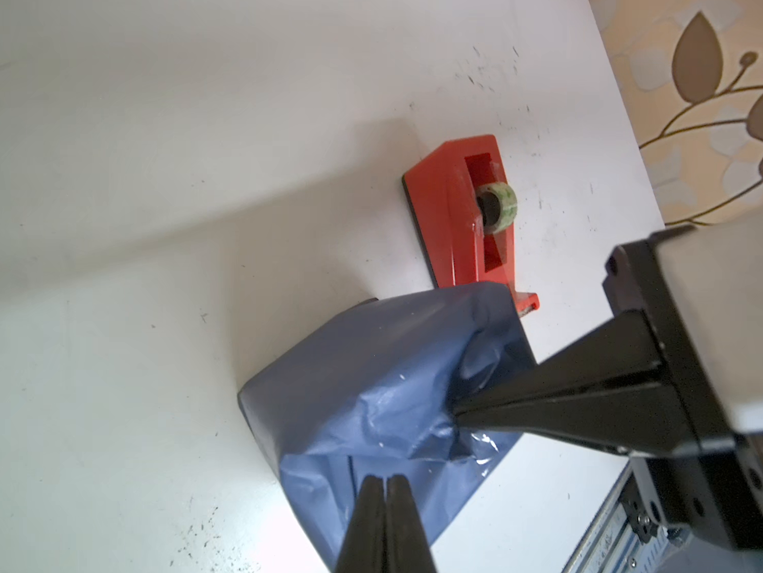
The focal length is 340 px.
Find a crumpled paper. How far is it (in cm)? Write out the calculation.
Location: (363, 387)
Opposite edges: (279, 482), (531, 356)
Size in the image = sqrt((531 - 279)^2 + (482 - 356)^2) = 282 px
True size: about 12.5 cm
Distance = focal length * true size / size in the image = 340 * 12.5 / 282 = 15.1 cm
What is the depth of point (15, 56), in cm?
19.6
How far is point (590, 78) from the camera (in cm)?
50.0
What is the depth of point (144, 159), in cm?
22.1
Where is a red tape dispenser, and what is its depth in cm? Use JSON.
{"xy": [460, 222], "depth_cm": 27.6}
